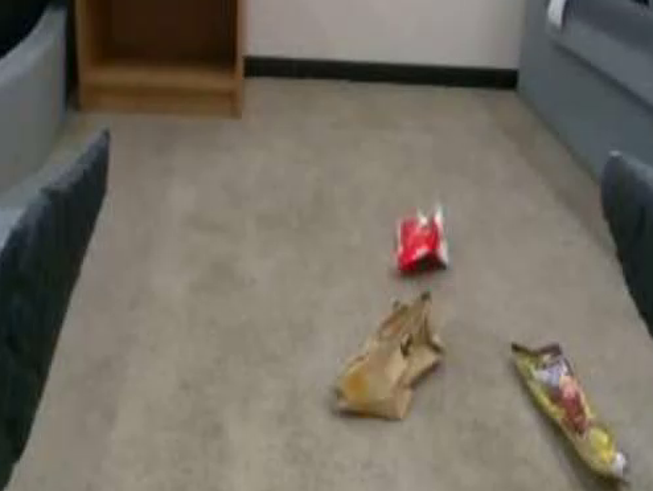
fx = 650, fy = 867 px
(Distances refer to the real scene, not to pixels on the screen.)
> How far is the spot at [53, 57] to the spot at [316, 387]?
33.6 in
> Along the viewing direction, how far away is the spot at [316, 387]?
33.1 in
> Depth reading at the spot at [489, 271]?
43.4 in
